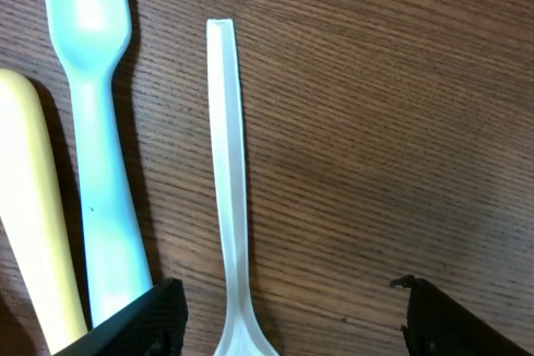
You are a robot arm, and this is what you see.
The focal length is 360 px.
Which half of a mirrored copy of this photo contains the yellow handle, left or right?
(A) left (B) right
(B) right

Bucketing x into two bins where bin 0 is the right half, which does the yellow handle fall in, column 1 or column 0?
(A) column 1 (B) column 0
(A) column 1

